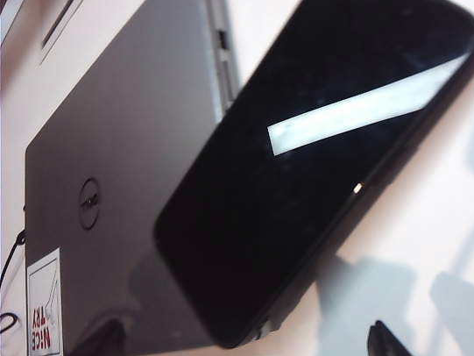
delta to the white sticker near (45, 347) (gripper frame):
left 8.0 inches, down 8.8 inches, forward 6.1 inches
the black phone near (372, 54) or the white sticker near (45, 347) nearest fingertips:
the black phone
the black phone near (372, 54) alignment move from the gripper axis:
right 1.6 inches, up 1.6 inches
